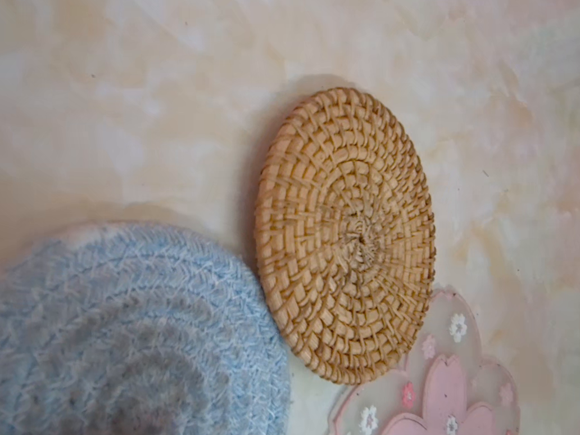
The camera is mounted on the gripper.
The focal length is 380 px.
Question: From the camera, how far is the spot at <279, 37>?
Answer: around 145 millimeters

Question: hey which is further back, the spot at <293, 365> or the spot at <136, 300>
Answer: the spot at <293, 365>

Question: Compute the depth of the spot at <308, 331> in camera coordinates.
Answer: around 138 millimeters

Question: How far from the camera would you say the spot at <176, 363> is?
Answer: around 107 millimeters

